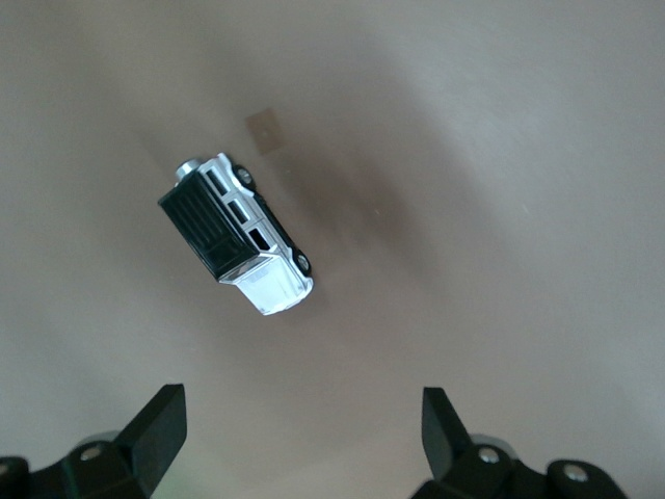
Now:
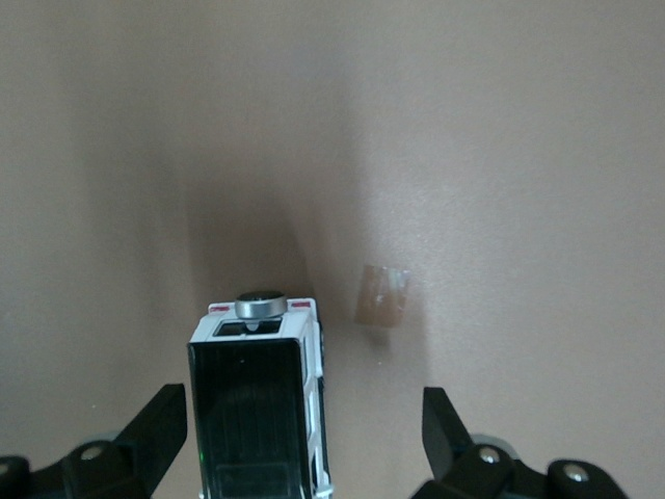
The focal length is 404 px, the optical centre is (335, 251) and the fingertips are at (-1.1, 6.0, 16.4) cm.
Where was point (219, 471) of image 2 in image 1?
[206, 255]
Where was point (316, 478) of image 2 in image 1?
[265, 244]
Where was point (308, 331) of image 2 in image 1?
[216, 166]
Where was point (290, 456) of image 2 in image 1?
[230, 232]
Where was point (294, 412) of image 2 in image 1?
[219, 208]
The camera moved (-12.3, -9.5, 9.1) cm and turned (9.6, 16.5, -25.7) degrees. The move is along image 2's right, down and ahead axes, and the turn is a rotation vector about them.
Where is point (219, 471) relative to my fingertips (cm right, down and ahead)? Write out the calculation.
Same point in image 1: (206, 255)
Lens distortion: small
With the camera's turn undone = (206, 255) rotated by (-9.6, -16.5, 25.7) degrees = (61, 233)
Disparity in y = 233 - 471 = -238 px
Pixels from centre = 233 - 251 = -18 px
Depth = (focal length * move down - pixels from centre * move ahead) / disparity = (404 * (-9.5) - (-18) * 9.1) / (-238) = (-3838 - (-163.8)) / (-238) = -3674.2 / (-238) = 15.4 cm
Right of the camera ~ -4.5 cm
Down from the camera ~ 8.5 cm
Offset = (right, down, depth) - fingertips = (-4.5, 8.5, 15.4) - (-1.1, 6.0, 16.4) = (-3.4, 2.5, -1.0) cm
Between the fingers? no
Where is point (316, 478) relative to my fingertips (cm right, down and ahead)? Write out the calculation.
Same point in image 1: (265, 244)
Lens distortion: small
With the camera's turn undone = (265, 244) rotated by (-9.6, -16.5, 25.7) degrees = (134, 252)
Disparity in y = 252 - 478 = -226 px
Pixels from centre = 252 - 251 = 1 px
Depth = (focal length * move down - pixels from centre * move ahead) / disparity = (404 * (-9.5) - 1 * 9.1) / (-226) = (-3838 - 9.1) / (-226) = -3847.1 / (-226) = 17.0 cm
Right of the camera = (x - centre x) * depth / focal length = (316 - 335) * 17.0 / 404 = -0.8 cm
Down from the camera = (y - centre y) * depth / focal length = (478 - 251) * 17.0 / 404 = 9.6 cm
Offset = (right, down, depth) - fingertips = (-0.8, 9.6, 17.0) - (-1.1, 6.0, 16.4) = (0.3, 3.6, 0.6) cm
Between the fingers? no
